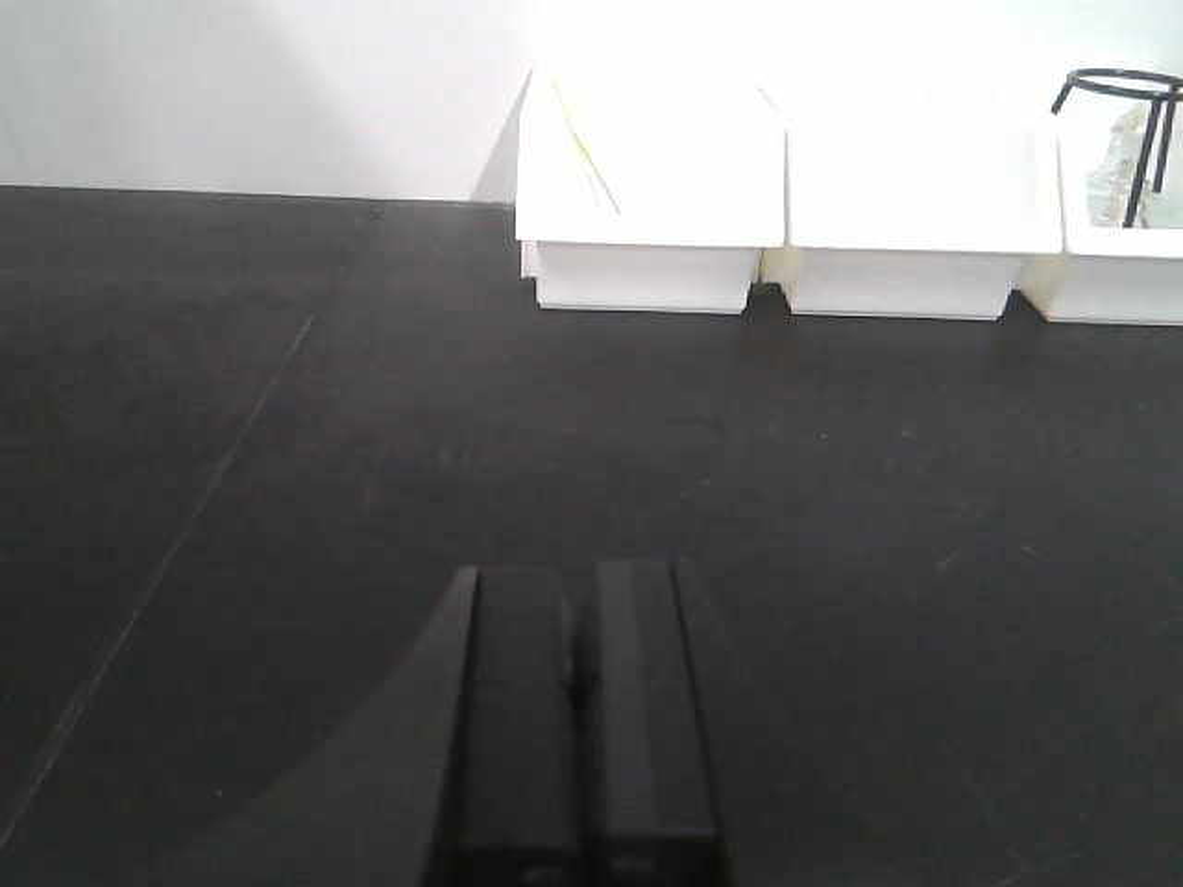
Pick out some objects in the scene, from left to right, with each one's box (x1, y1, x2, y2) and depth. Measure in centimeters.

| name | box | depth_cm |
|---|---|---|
| white plastic bin | [1020, 120, 1183, 325] | 54.7 |
| clear plastic bag | [1087, 105, 1148, 227] | 60.3 |

